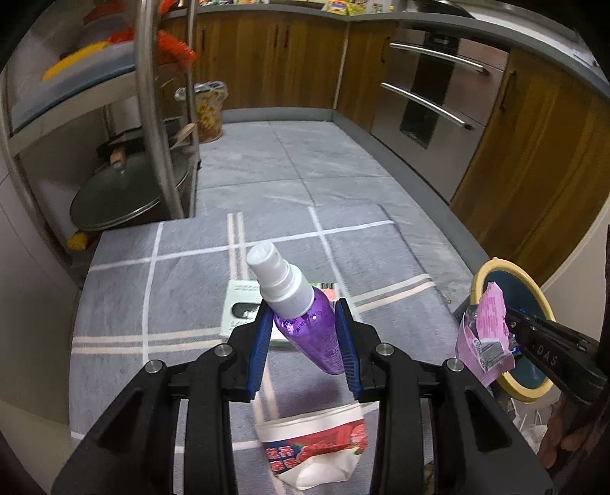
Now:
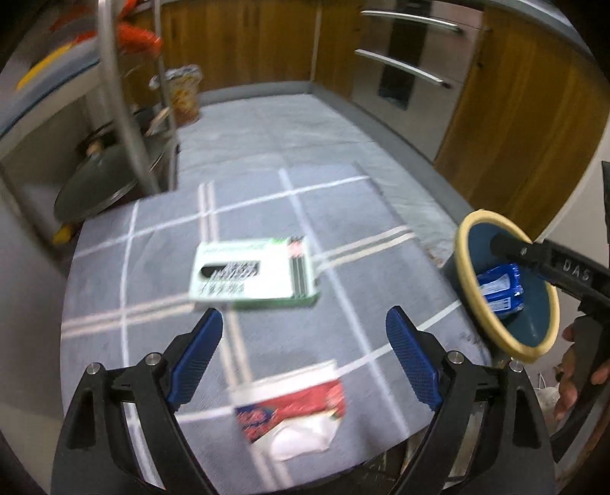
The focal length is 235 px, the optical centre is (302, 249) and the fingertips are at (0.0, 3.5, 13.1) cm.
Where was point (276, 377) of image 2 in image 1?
[305, 416]
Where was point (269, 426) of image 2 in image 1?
[296, 461]
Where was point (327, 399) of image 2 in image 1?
[351, 437]
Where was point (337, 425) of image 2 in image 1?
[358, 460]
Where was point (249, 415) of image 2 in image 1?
[276, 451]
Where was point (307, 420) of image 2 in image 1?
[331, 456]
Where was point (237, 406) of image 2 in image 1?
[263, 441]
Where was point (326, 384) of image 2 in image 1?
[351, 424]
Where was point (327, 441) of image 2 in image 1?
[348, 473]
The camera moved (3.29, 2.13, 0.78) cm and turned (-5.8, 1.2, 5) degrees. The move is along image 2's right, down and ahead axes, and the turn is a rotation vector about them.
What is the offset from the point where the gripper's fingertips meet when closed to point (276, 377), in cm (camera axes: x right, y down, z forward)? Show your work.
In image 1: (305, 416)
Lens distortion: too large to triangulate
Depth by eye ≈ 16.2 cm
Right of the camera ≈ -2.0 cm
Down from the camera ≈ 9.9 cm
Offset = (right, down, depth) - fingertips = (-2.0, 9.9, 16.2) - (0.0, 3.5, 13.1) = (-2.0, 6.4, 3.1) cm
Is that point where the fingertips would close? no
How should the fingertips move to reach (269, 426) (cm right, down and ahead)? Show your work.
In image 1: (296, 461)
Lens distortion: too large to triangulate
Depth by eye ≈ 14.4 cm
Right of the camera ≈ -2.5 cm
Down from the camera ≈ 13.8 cm
Offset = (right, down, depth) - fingertips = (-2.5, 13.8, 14.4) - (0.0, 3.5, 13.1) = (-2.5, 10.3, 1.3) cm
Is that point where the fingertips would close? no
